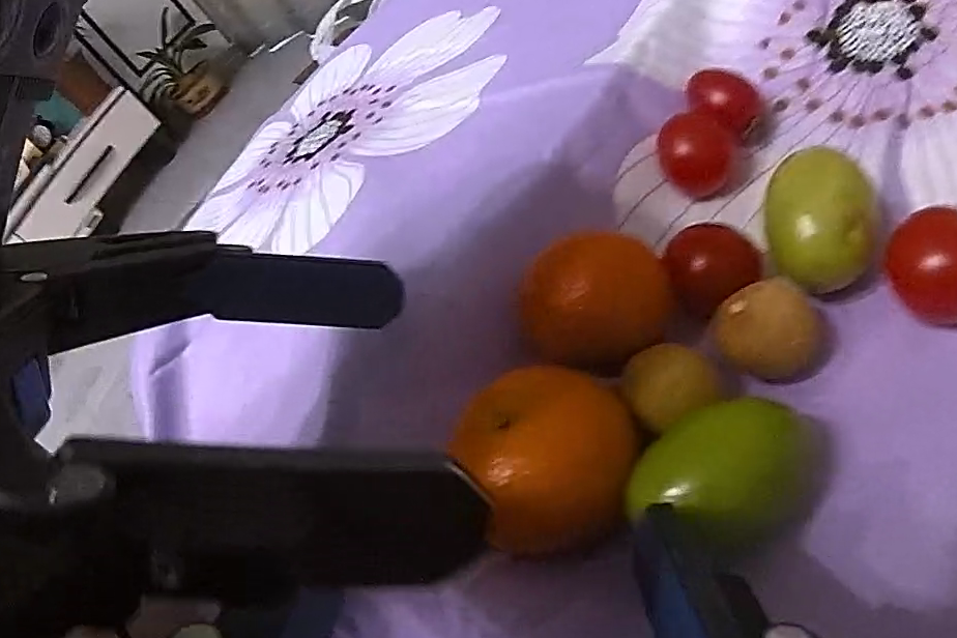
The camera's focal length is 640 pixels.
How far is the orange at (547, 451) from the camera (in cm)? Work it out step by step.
Actual size ≈ 4.3 cm
Opposite edges: (512, 372), (589, 544)
Size in the image = √((589 - 512)² + (544 - 372)²) = 188 px
Depth = focal length × actual size / size in the image = 640 × 4.3 / 188 = 14.6 cm
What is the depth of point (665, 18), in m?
0.231
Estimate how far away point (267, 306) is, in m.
0.160
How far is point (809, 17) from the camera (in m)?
0.208
